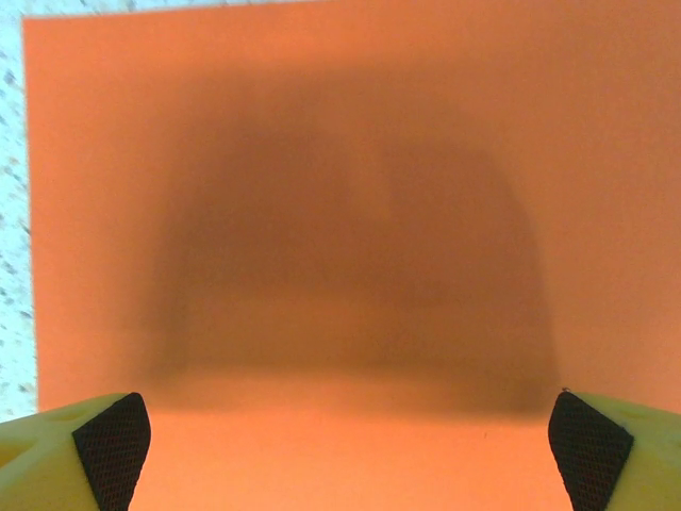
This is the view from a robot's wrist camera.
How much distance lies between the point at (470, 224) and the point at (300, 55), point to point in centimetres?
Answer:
6.9
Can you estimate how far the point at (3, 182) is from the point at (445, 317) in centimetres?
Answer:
13.2
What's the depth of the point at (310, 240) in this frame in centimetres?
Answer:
11.7
